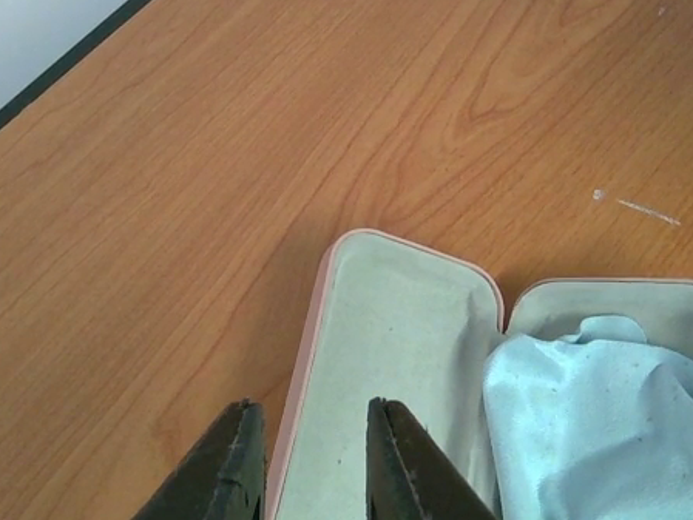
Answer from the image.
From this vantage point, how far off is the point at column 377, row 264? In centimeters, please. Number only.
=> 22.1
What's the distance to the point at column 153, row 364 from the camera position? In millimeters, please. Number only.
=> 250
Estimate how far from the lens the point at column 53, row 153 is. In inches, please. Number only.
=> 11.8
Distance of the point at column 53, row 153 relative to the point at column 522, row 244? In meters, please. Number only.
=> 0.233
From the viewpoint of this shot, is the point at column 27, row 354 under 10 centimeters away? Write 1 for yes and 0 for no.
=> 0
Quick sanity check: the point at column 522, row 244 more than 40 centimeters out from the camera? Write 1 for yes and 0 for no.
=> 0
